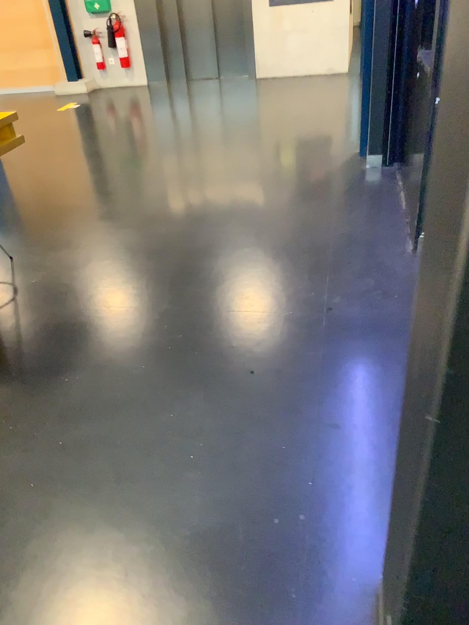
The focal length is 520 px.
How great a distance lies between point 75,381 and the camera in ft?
6.68

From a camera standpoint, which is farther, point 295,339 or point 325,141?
point 325,141

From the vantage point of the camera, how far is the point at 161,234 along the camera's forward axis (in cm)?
312

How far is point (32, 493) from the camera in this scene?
1.61m

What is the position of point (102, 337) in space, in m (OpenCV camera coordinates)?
(-0.57, 0.14, 2.27)

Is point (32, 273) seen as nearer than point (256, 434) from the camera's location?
No

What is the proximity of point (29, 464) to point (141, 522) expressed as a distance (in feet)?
1.57

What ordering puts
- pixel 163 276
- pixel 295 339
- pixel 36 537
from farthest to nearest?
pixel 163 276 > pixel 295 339 > pixel 36 537

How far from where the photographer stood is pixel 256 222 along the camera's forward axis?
312 centimetres

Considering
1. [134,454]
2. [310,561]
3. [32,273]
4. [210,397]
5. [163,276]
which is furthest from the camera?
[32,273]

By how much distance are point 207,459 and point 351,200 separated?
214 cm

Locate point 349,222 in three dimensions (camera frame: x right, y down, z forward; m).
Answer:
(0.67, -0.48, 2.99)

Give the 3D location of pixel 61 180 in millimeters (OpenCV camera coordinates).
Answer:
(-1384, -1005, 4168)

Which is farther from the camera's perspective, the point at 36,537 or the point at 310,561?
the point at 36,537

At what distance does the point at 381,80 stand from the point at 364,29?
351 mm

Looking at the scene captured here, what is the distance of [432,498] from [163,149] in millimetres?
4291

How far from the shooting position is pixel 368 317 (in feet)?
7.21

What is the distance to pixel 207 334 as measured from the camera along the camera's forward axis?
2.22 meters

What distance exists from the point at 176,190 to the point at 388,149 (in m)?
1.58

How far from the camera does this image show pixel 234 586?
4.27ft

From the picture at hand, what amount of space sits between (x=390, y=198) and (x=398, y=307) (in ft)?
4.08

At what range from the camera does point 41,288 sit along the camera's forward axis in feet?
8.89

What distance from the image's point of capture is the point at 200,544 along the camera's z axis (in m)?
1.40
